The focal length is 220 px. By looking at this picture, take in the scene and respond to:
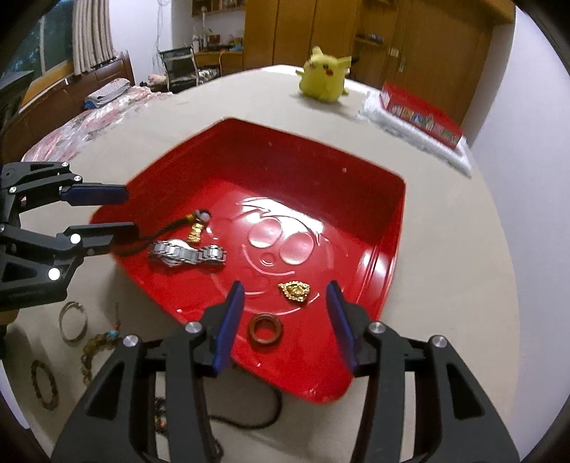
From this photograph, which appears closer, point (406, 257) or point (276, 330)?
point (276, 330)

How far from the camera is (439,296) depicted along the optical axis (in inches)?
7.91

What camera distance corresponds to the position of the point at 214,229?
0.230 m

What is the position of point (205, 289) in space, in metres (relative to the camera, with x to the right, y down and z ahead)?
(-0.074, 0.052, 0.188)

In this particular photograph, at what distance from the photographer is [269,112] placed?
43.2cm

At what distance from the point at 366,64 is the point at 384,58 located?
0.204m

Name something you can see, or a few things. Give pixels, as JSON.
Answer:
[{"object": "brown ring", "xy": [265, 328]}, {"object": "red tray", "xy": [385, 249]}]

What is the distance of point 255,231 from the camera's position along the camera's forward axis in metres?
0.234

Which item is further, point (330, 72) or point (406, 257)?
point (330, 72)

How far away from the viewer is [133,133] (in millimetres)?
361

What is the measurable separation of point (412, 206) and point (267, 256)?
231mm

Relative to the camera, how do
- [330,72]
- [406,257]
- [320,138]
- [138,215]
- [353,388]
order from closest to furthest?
[353,388] < [138,215] < [406,257] < [320,138] < [330,72]

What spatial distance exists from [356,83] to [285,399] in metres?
1.105

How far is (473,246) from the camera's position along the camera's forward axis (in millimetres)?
259

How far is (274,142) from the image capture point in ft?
0.854

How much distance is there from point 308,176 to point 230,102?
36.6cm

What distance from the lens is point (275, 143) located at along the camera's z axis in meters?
0.261

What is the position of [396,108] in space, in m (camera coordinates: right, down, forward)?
(0.289, -0.326, 0.449)
